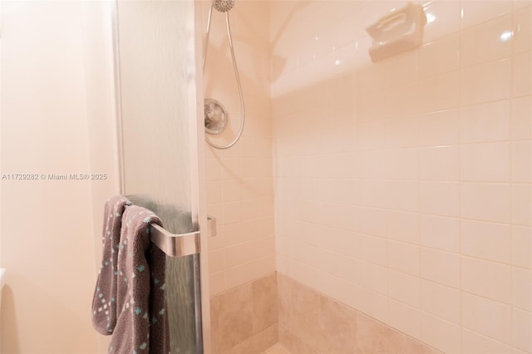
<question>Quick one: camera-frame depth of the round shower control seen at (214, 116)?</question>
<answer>roughly 4.4 feet</answer>
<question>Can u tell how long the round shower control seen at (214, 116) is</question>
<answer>roughly 0.5 feet</answer>
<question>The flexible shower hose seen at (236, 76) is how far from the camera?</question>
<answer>roughly 4.5 feet</answer>
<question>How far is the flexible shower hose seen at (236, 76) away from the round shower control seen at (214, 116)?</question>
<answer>roughly 0.7 feet</answer>
